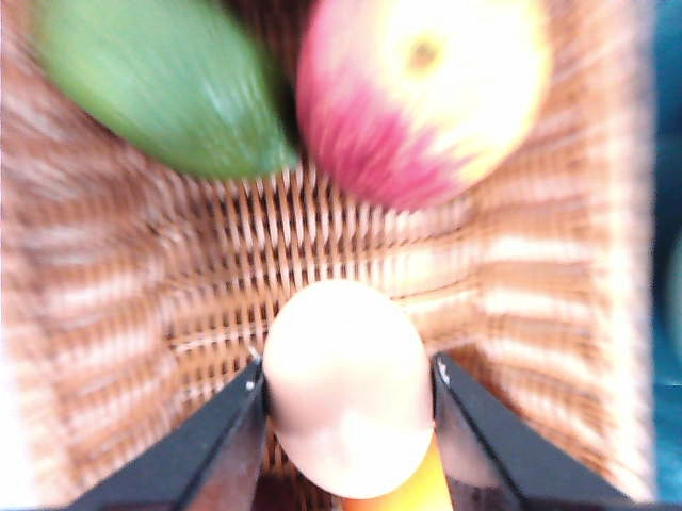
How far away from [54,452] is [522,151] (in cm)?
18.4

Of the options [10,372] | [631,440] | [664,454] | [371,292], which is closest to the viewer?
[371,292]

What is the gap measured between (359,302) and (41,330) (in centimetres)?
10.1

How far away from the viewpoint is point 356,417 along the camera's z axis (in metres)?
0.108

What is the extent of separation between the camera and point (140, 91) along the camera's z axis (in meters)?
0.137

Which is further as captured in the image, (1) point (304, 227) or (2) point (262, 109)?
(1) point (304, 227)

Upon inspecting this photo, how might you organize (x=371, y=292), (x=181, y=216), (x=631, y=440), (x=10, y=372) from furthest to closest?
(x=181, y=216) > (x=631, y=440) > (x=10, y=372) > (x=371, y=292)

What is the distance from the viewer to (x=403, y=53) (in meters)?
0.128

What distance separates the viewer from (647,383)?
0.738 ft

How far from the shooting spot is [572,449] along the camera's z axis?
181mm

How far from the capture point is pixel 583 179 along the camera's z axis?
158mm

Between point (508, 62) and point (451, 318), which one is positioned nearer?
point (508, 62)

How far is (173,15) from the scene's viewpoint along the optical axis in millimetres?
135

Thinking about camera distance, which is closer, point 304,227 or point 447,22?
point 447,22

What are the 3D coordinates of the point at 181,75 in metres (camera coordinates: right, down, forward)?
(-0.049, -0.051, 0.138)

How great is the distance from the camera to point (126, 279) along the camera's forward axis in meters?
0.178

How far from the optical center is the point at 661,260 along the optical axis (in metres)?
0.220

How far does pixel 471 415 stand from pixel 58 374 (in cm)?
12.9

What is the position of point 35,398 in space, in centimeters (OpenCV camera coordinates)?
(-9.5, 4.3, 14.5)

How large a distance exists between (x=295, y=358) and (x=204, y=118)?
0.079 m

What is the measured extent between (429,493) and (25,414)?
0.423 feet

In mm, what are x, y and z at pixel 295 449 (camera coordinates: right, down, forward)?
(-14, 46, 113)

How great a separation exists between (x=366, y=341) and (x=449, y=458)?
3.0cm
